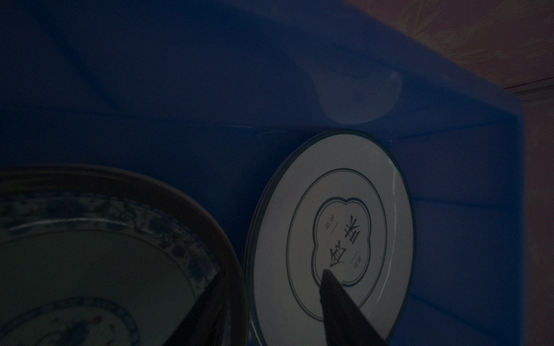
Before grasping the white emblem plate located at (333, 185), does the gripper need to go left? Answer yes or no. no
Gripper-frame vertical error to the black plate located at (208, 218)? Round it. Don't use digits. up: one inch
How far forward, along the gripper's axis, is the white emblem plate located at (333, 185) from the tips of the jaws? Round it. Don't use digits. three inches
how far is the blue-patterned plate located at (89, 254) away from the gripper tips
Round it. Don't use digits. three inches
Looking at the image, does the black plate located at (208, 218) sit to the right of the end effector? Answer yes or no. no
